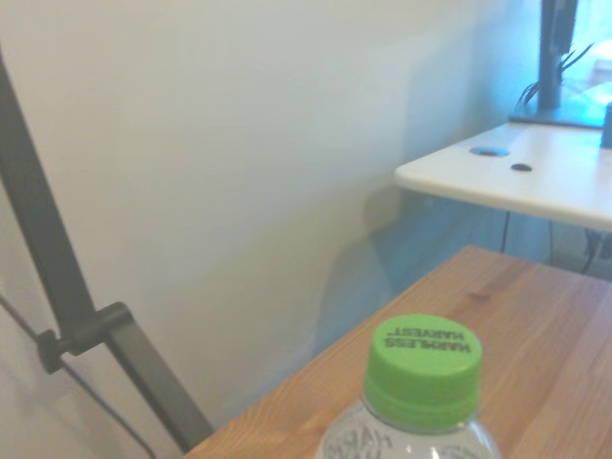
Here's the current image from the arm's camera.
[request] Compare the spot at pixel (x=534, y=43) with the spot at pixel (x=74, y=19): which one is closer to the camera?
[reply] the spot at pixel (x=74, y=19)
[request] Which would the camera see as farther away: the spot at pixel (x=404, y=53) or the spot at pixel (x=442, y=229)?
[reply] the spot at pixel (x=442, y=229)
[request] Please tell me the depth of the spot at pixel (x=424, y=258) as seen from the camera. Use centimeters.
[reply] 135.4 centimeters
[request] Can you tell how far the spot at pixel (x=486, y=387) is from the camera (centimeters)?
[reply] 45.5 centimeters
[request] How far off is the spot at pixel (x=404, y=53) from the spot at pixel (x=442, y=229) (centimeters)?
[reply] 48.1 centimeters
